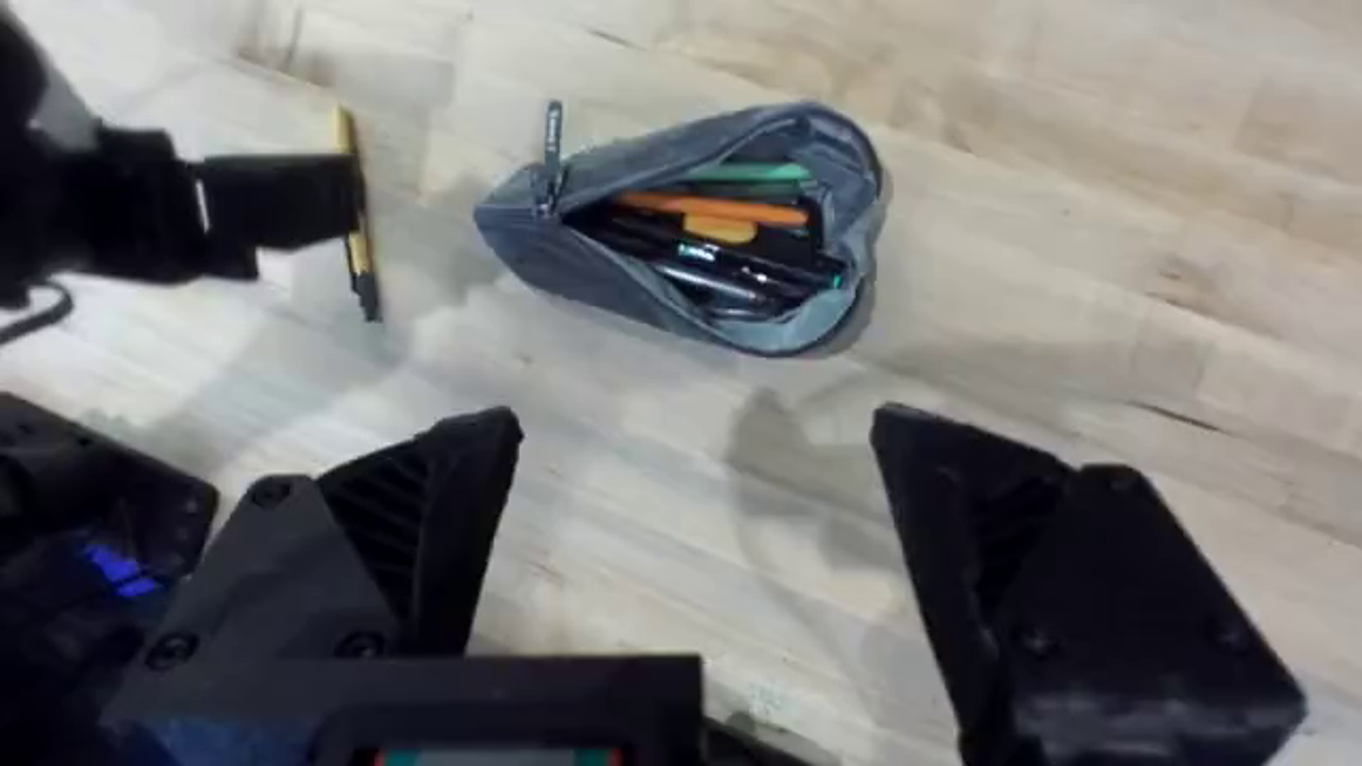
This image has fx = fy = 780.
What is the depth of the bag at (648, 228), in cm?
43.5
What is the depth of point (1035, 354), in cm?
44.9
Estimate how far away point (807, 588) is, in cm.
47.6
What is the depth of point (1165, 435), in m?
0.44
